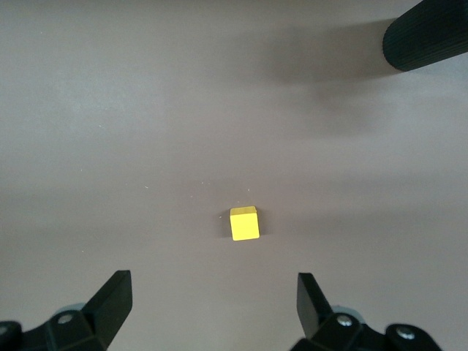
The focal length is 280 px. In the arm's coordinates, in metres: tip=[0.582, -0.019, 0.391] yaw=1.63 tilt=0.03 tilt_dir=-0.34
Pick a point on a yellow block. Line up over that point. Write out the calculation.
Yellow block: at (244, 219)
Spot straight below the gripper: (230, 178)
Error right in the image ≈ 0.026 m
Error up in the image ≈ -0.068 m
Image right, in the arm's axes = (cos(yaw), sin(yaw)) = (cos(1.63), sin(1.63)) = (-0.059, 0.998)
Image up, in the arm's axes = (-sin(yaw), cos(yaw)) = (-0.998, -0.059)
Move = error right × image right + error up × image up = 0.026 × (-0.059, 0.998) + (-0.068) × (-0.998, -0.059) = (0.066, 0.030) m
Goal = tip + move = (0.582, -0.019) + (0.066, 0.030) = (0.648, 0.011) m
Distance to move = √(0.066² + 0.030²) = 0.072 m
Lined up already (within 0.02 m)? 0.072 ≥ 0.02, so no
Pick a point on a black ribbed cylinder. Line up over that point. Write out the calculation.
Black ribbed cylinder: at (429, 34)
Spot straight below the gripper: (230, 178)
Error right in the image ≈ 0.277 m
Error up in the image ≈ 0.218 m
Image right, in the arm's axes = (cos(yaw), sin(yaw)) = (cos(1.63), sin(1.63)) = (-0.059, 0.998)
Image up, in the arm's axes = (-sin(yaw), cos(yaw)) = (-0.998, -0.059)
Move = error right × image right + error up × image up = 0.277 × (-0.059, 0.998) + 0.218 × (-0.998, -0.059) = (-0.234, 0.264) m
Goal = tip + move = (0.582, -0.019) + (-0.234, 0.264) = (0.348, 0.245) m
Distance to move = √((-0.234)² + 0.264²) = 0.353 m
Lined up already (within 0.02 m)? 0.353 ≥ 0.02, so no
